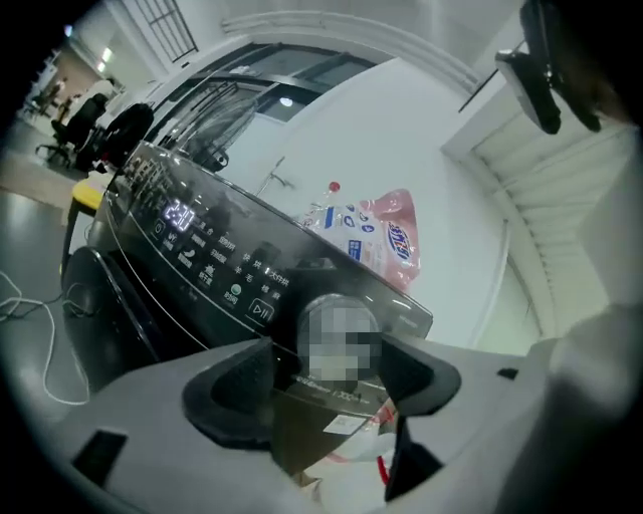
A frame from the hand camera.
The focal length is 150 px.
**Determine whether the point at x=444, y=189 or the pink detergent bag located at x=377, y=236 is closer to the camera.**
The pink detergent bag located at x=377, y=236 is the nearer one.

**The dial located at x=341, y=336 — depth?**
The depth is 8 centimetres.

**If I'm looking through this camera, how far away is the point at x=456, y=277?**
I'd say 93 centimetres.

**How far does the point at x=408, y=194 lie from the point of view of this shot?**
Estimated at 24 centimetres.

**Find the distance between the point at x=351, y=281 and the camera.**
12 centimetres or so.

